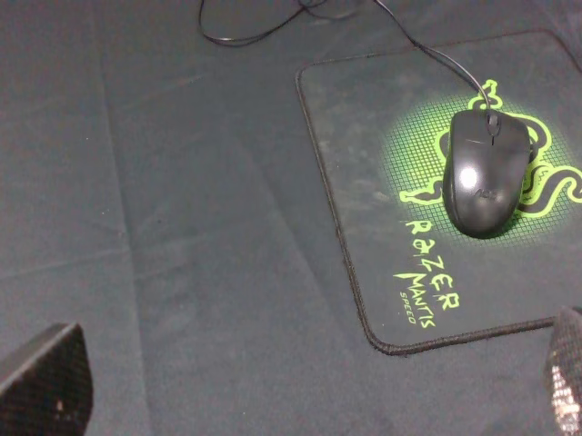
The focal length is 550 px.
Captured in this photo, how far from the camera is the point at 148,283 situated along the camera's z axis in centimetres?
38.4

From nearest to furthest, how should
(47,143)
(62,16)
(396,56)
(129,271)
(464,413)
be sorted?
(464,413) < (129,271) < (47,143) < (396,56) < (62,16)

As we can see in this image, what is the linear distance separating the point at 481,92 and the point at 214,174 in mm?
234

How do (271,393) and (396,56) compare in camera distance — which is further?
(396,56)

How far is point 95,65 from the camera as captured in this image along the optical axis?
503 mm

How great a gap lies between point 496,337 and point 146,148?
0.298 meters

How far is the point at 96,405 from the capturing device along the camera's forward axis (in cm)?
34.0

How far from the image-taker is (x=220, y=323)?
0.367 m

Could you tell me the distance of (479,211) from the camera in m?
0.385

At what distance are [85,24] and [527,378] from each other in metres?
0.486

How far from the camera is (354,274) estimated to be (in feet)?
1.259

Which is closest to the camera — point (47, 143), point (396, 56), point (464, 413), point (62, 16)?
point (464, 413)

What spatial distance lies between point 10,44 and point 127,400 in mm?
367

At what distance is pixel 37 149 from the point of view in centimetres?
45.1

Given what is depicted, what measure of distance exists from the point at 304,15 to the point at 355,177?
20.0 centimetres

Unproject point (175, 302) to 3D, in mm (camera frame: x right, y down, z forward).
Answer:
(-81, 56, 376)

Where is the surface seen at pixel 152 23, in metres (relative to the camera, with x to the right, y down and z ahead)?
(-0.137, -0.189, 0.534)

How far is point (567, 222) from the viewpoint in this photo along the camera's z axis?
0.401 m

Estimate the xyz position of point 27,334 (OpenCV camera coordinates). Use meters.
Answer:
(-0.176, 0.075, 0.366)

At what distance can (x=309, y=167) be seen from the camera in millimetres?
436

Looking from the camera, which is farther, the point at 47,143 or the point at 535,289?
the point at 47,143

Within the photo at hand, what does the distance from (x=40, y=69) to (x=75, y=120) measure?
0.250 feet

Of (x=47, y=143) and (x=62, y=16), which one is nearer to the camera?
(x=47, y=143)
